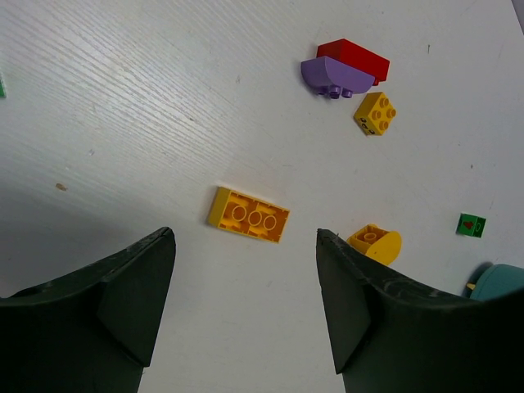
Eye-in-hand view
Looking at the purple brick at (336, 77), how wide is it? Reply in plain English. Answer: Roughly 3.0 centimeters.
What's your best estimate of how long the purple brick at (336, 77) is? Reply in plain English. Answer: About 6.3 centimeters.
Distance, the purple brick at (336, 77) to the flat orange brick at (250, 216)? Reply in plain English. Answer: About 14.0 centimeters apart.
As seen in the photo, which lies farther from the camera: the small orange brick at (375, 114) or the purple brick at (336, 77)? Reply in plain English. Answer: The small orange brick lies farther out.
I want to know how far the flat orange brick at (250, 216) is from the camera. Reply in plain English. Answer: Estimated at 27.8 centimeters.
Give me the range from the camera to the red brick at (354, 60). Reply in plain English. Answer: About 27.9 centimeters.
